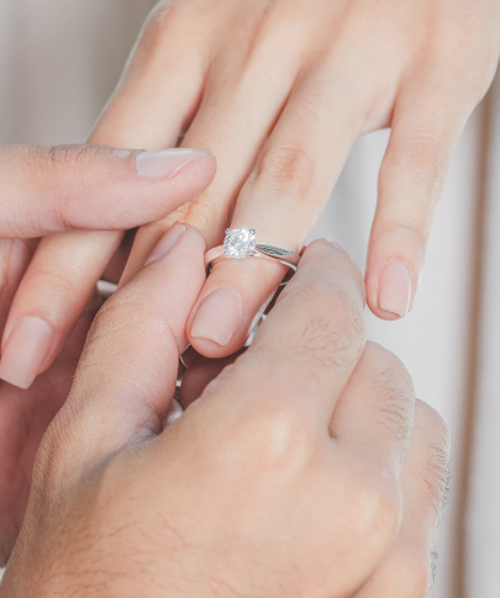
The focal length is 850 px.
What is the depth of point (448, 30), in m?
0.218
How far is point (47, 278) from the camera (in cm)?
20.1
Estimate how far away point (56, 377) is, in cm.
22.0
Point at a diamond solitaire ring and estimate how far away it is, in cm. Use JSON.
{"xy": [251, 249], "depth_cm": 18.4}
